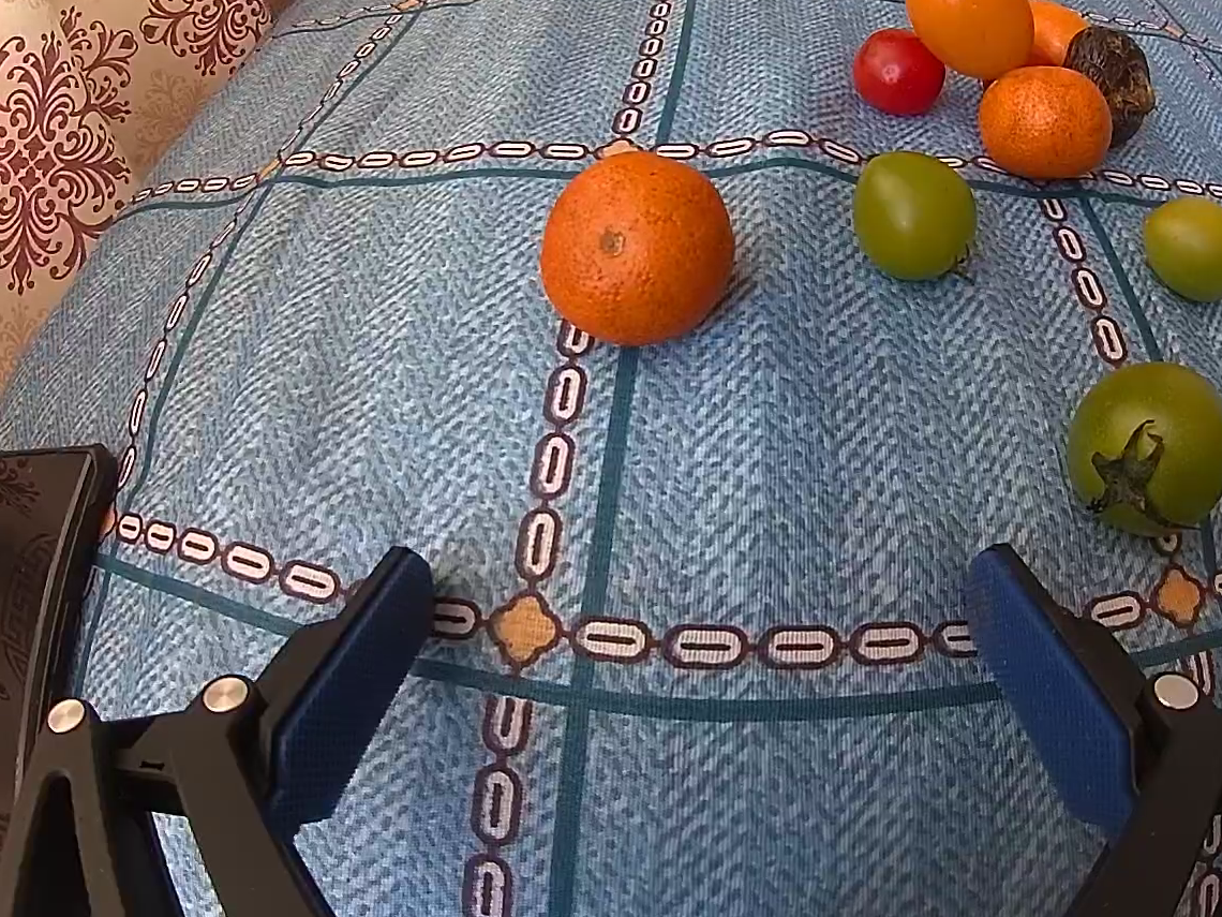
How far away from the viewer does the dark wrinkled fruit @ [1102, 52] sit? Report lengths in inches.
6.3
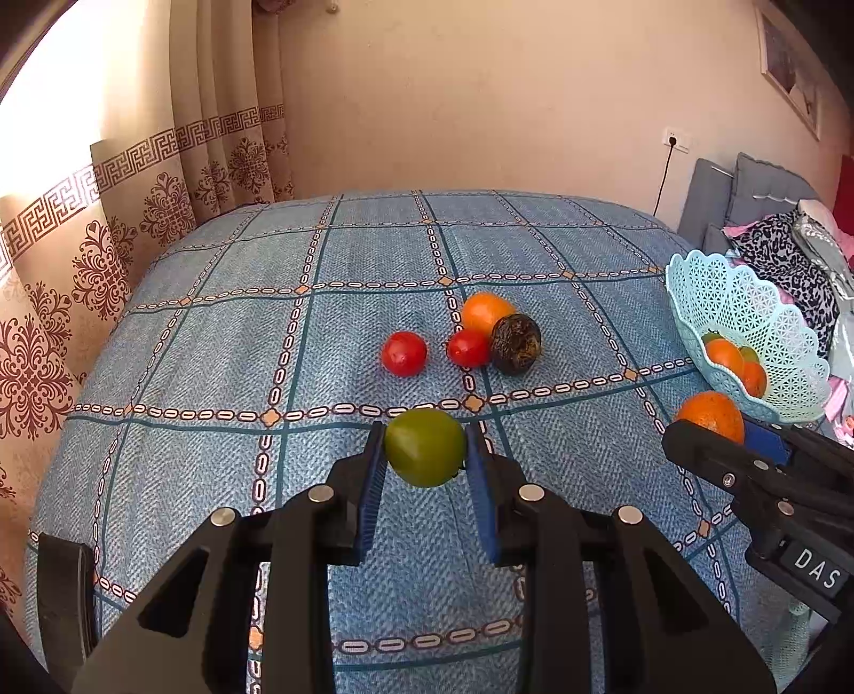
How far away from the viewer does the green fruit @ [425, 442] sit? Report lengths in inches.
4.2
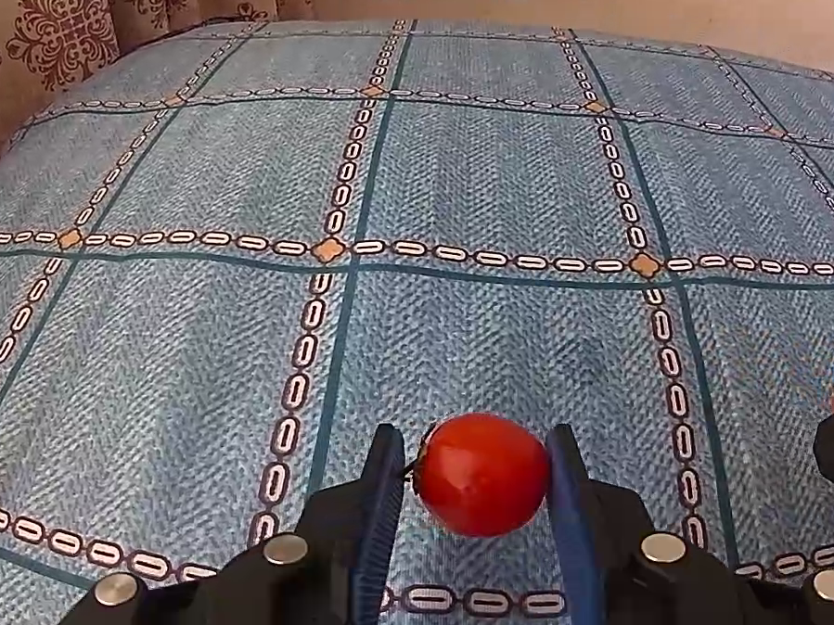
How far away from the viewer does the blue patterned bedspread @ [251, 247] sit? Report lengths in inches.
8.6
